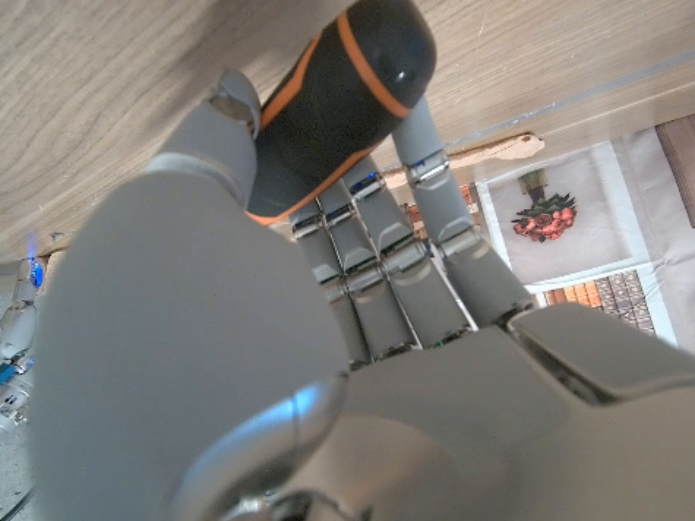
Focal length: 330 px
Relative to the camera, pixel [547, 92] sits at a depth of 29.4 cm.
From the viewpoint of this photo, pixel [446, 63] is 21.4 cm away.
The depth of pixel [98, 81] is 16.3 cm.
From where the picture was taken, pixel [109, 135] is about 21.0 cm away.
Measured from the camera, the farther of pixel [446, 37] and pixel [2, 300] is pixel [2, 300].
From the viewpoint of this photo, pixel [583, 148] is 52.7 cm away.
